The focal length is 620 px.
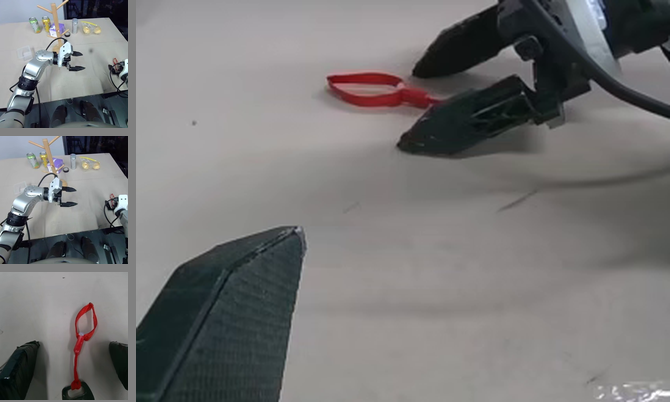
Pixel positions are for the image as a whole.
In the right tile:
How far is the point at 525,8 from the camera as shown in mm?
273

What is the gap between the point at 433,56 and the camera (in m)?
0.387

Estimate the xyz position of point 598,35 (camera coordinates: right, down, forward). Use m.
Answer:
(0.090, -0.077, 0.279)

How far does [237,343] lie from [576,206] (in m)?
0.233

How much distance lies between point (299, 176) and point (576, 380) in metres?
0.178

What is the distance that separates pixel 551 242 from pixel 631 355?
65 mm

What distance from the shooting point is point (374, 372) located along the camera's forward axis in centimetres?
23.3

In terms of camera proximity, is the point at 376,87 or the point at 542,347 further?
the point at 376,87

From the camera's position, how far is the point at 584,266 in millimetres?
258

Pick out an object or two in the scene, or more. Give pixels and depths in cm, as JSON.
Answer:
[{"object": "keychain", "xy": [372, 90], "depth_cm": 38.9}]

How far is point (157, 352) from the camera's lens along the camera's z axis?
0.066 metres

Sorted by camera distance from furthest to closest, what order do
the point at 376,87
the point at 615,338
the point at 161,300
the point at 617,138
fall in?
the point at 376,87, the point at 617,138, the point at 615,338, the point at 161,300

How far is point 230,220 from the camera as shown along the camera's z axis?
30.8 cm

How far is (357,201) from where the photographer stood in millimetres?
308

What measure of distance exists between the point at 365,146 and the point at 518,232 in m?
0.106

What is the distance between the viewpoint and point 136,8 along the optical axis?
52.4cm

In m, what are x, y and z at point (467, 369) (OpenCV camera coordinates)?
(0.024, 0.063, 0.229)

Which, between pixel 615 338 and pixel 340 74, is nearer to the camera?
pixel 615 338
